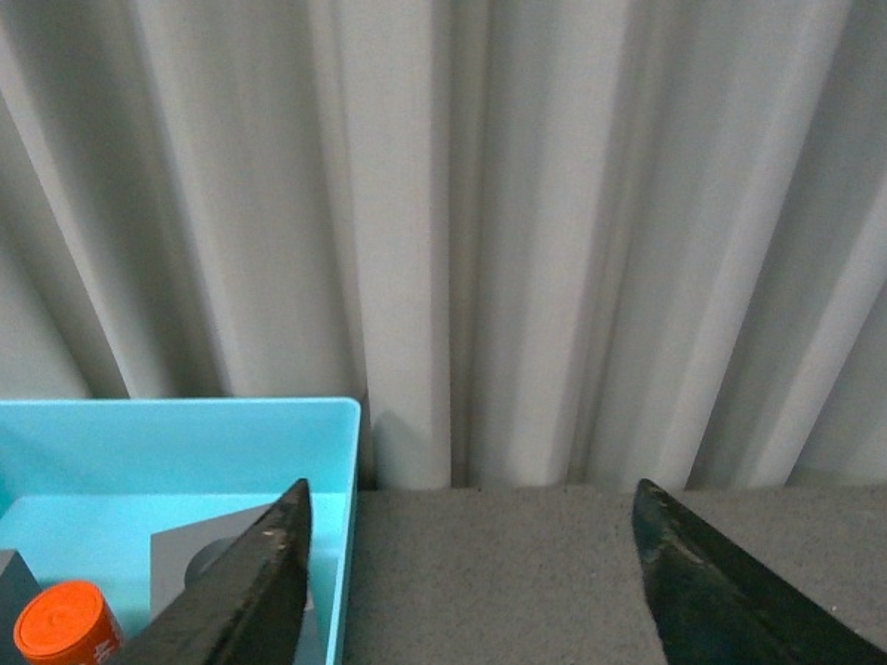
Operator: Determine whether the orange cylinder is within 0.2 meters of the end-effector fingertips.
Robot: No
